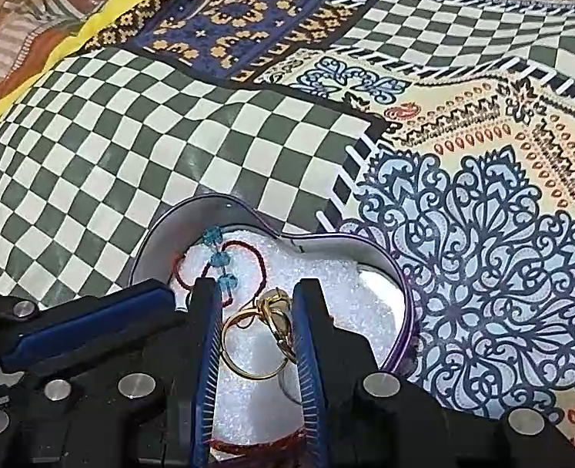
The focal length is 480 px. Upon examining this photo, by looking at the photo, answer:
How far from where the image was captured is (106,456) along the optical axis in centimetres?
6.5

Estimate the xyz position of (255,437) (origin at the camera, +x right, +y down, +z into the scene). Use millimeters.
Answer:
(-9, 63, 138)

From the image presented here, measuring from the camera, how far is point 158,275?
180 mm

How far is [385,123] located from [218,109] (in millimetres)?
80

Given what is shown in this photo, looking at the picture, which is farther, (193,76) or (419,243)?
(193,76)

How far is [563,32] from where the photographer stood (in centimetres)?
21.1

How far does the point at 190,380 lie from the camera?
0.085 meters

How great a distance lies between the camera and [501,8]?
27.3cm

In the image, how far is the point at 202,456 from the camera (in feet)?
0.243

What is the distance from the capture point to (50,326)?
12.8 cm

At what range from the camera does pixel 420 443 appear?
69mm

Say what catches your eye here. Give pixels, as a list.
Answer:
- gold ring (253, 347)

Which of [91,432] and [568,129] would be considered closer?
[91,432]

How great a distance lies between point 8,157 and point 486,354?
263 mm

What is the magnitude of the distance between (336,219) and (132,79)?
5.53 inches

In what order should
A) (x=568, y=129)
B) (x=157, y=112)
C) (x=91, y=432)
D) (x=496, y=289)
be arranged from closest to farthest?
(x=91, y=432) < (x=496, y=289) < (x=568, y=129) < (x=157, y=112)

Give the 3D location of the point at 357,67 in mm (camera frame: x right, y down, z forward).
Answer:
(38, -87, 239)

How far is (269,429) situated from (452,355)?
7.0 cm
